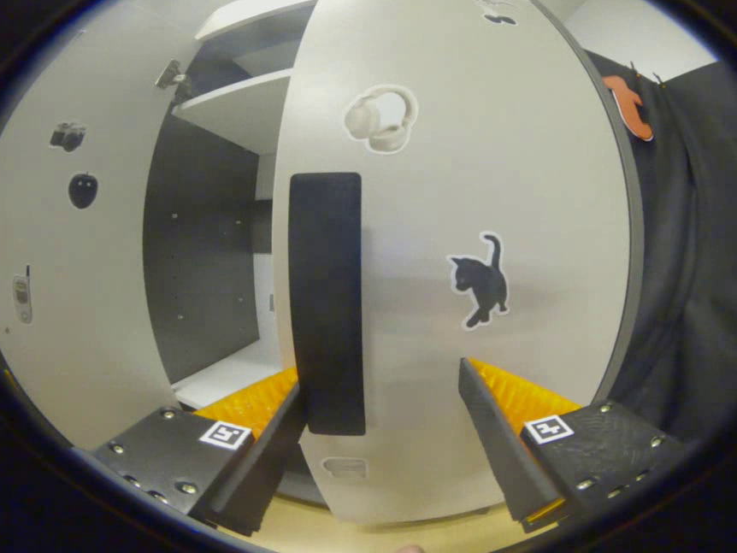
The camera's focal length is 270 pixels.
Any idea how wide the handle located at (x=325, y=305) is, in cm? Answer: approximately 3.2 centimetres
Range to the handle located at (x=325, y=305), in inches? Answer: approximately 4.6 inches
